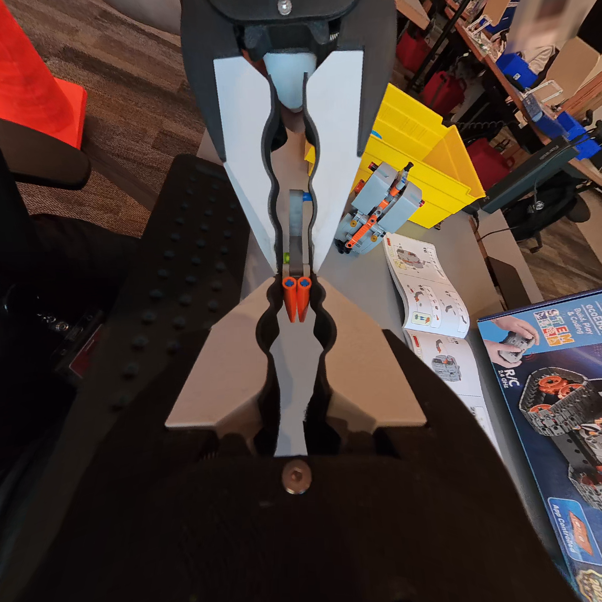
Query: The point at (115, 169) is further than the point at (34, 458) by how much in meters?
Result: 0.824
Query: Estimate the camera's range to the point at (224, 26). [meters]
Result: 0.108
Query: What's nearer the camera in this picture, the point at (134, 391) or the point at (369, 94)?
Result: point at (369, 94)
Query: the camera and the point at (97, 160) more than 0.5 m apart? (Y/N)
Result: Y
